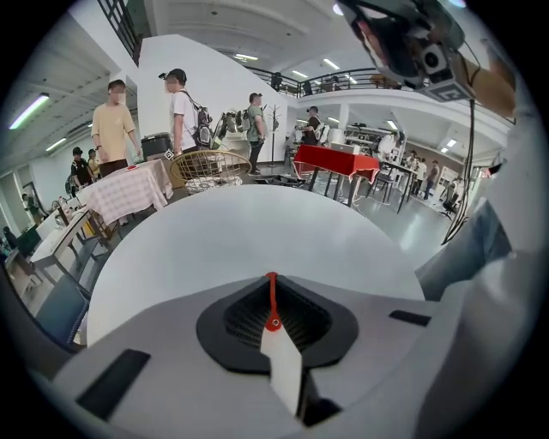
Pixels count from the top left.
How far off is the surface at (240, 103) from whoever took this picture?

251.6 centimeters

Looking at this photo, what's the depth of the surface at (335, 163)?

108.9 centimeters

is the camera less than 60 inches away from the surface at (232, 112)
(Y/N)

N

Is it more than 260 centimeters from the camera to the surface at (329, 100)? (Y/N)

Y

